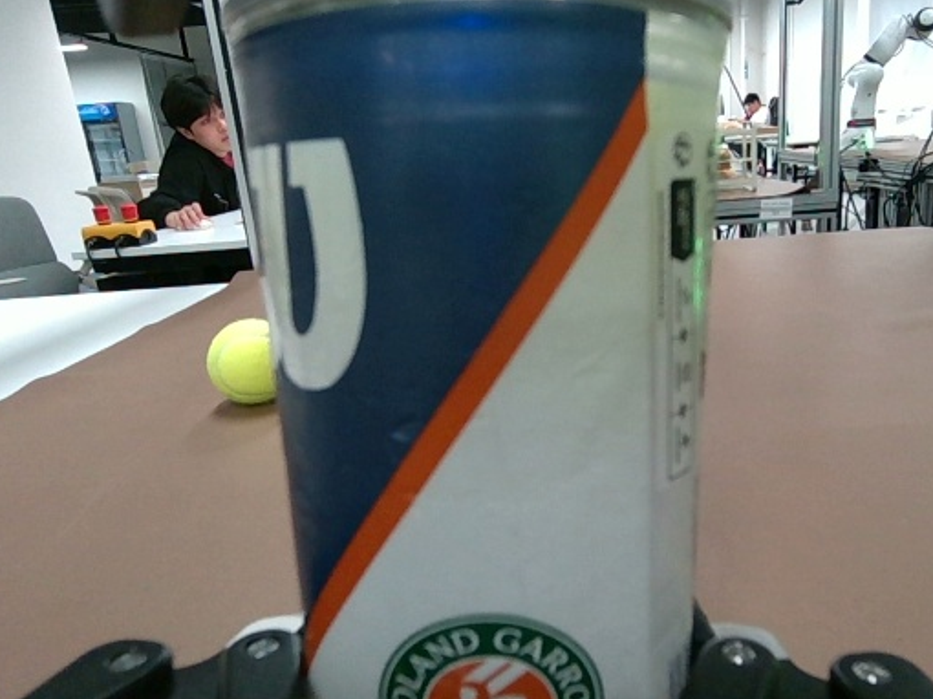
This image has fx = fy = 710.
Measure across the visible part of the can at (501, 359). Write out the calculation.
Physical size ≈ 5.7 cm
Endpoints: (277, 359), (701, 359)
Apparent size = 701 − 277 = 424 px
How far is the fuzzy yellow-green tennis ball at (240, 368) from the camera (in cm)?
57.1
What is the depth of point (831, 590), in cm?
30.0
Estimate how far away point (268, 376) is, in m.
0.550
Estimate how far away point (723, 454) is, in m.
0.427
